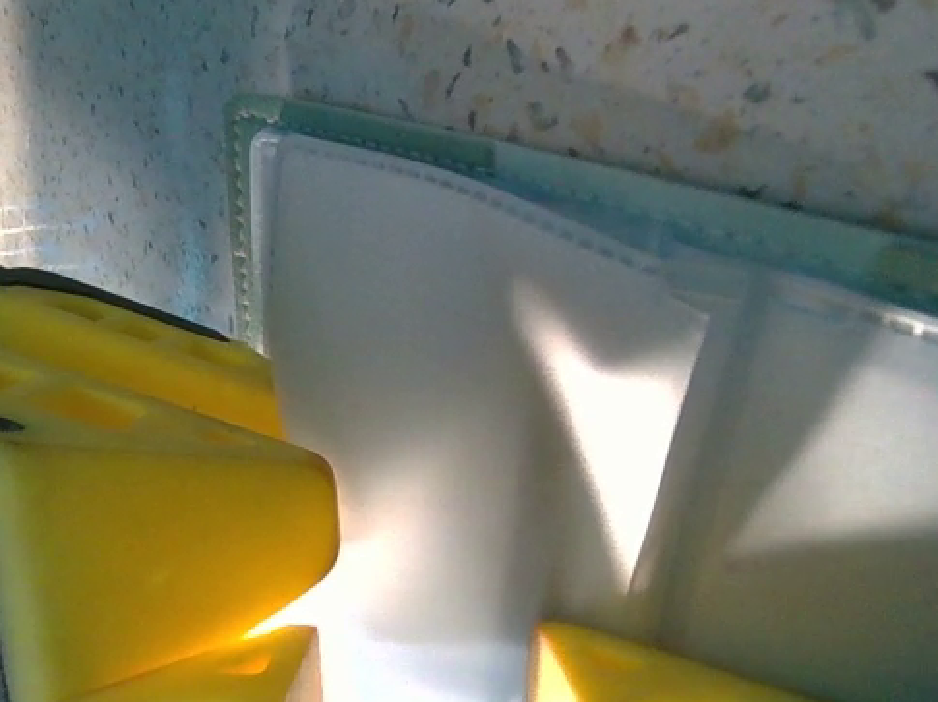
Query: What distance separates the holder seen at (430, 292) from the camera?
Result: 9.5 cm
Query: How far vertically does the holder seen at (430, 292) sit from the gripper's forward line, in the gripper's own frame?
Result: 4.0 cm up
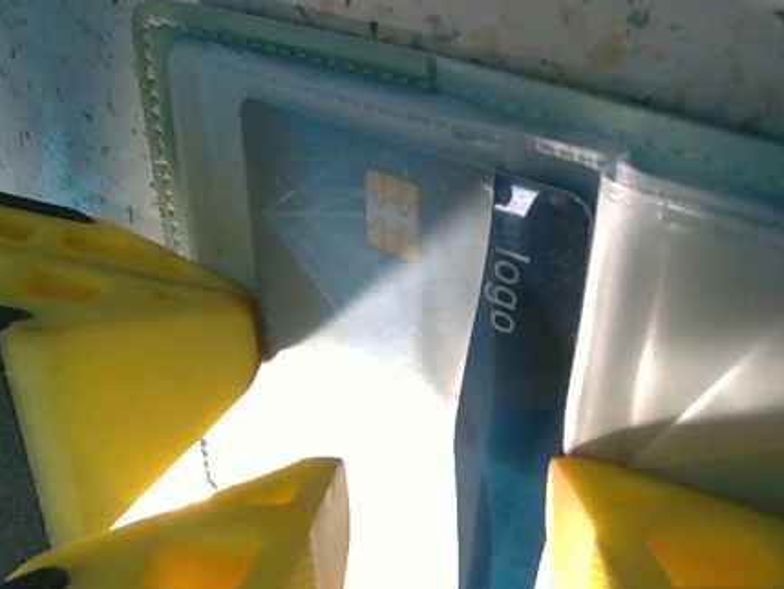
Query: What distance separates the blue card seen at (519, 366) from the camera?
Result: 8.8 cm
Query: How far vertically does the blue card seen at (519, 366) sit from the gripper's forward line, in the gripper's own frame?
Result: 1.8 cm up
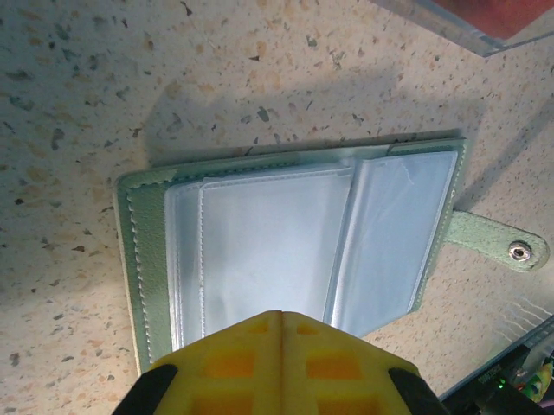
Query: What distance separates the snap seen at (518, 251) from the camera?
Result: 17.3 cm
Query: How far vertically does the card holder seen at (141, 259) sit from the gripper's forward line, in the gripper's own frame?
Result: 1.8 cm up
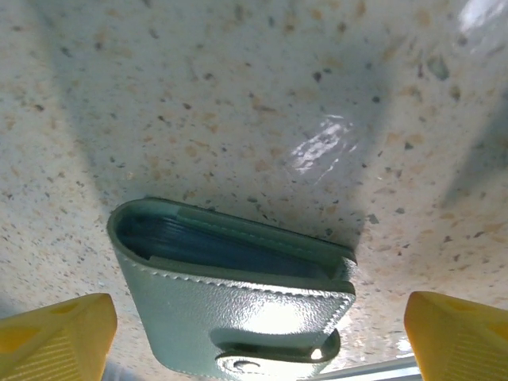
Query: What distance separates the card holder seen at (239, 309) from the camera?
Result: 9.5 cm
